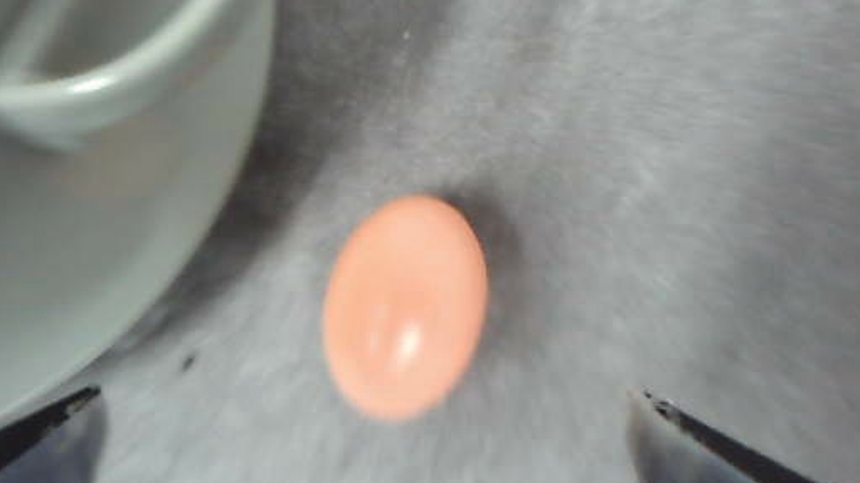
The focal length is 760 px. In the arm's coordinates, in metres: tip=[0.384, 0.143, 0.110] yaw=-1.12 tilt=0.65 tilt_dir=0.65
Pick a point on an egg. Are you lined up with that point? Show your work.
Egg: at (406, 297)
Going straight down, the gripper lands at: (425, 432)
Error right in the image ≈ -0.001 m
Error up in the image ≈ 0.032 m
Image right, in the arm's axes = (cos(yaw), sin(yaw)) = (cos(-1.12), sin(-1.12)) = (0.436, -0.900)
Image up, in the arm's axes = (-sin(yaw), cos(yaw)) = (0.900, 0.436)
Move = error right × image right + error up × image up = -0.001 × (0.436, -0.900) + 0.032 × (0.900, 0.436) = (0.028, 0.015) m
Goal = tip + move = (0.384, 0.143) + (0.028, 0.015) = (0.412, 0.158) m
Length of the move = √(0.028² + 0.015²) = 0.032 m
Lined up (within 0.02 m)? 0.032 ≥ 0.02, so no
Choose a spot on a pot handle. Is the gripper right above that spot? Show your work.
Pot handle: at (51, 113)
Going straight down, the gripper lands at: (425, 432)
Error right in the image ≈ -0.049 m
Error up in the image ≈ 0.045 m
Image right, in the arm's axes = (cos(yaw), sin(yaw)) = (cos(-1.12), sin(-1.12)) = (0.436, -0.900)
Image up, in the arm's axes = (-sin(yaw), cos(yaw)) = (0.900, 0.436)
Move = error right × image right + error up × image up = -0.049 × (0.436, -0.900) + 0.045 × (0.900, 0.436) = (0.019, 0.064) m
Goal = tip + move = (0.384, 0.143) + (0.019, 0.064) = (0.403, 0.207) m
Length of the move = √(0.019² + 0.064²) = 0.067 m
Lined up (within 0.02 m)? 0.067 ≥ 0.02, so no
